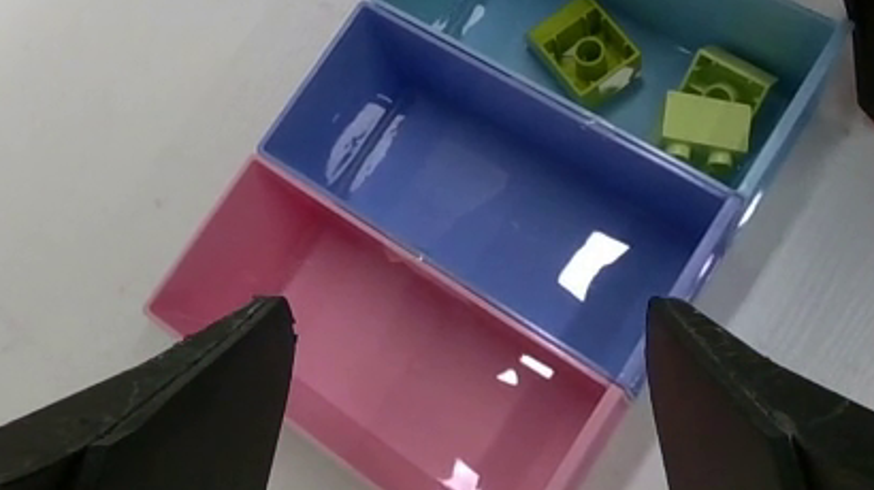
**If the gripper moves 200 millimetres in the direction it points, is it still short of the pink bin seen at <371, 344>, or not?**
no

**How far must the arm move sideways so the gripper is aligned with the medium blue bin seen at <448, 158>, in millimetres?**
left by 14 millimetres

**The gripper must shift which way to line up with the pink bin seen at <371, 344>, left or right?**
left

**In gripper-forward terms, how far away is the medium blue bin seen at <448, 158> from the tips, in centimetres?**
about 18.0 centimetres

